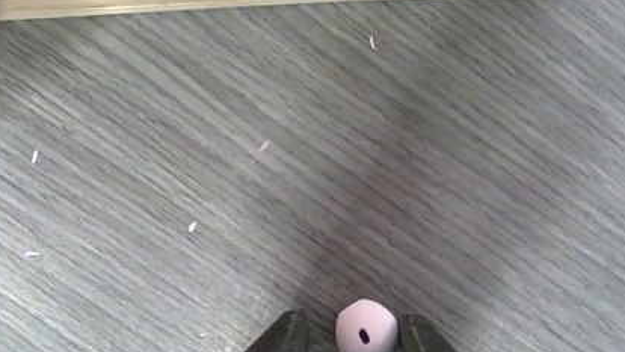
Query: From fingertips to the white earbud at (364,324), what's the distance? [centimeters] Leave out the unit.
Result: 0.4
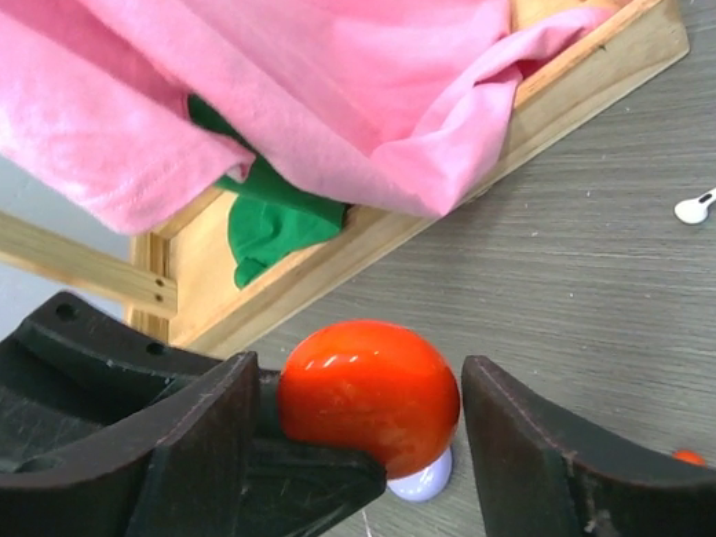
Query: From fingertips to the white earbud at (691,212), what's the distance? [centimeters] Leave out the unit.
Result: 24.6
